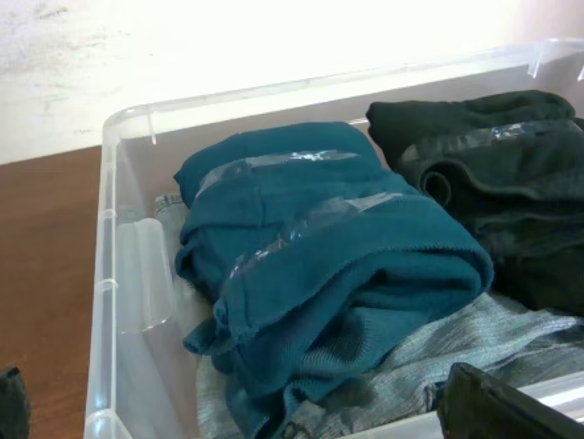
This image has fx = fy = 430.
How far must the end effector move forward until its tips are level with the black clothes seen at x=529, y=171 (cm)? 14.5
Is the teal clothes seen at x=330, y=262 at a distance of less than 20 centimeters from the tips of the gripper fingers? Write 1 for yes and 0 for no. 1
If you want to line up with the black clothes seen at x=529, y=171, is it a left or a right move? right
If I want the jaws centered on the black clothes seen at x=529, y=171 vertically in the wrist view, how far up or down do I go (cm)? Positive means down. -0.6
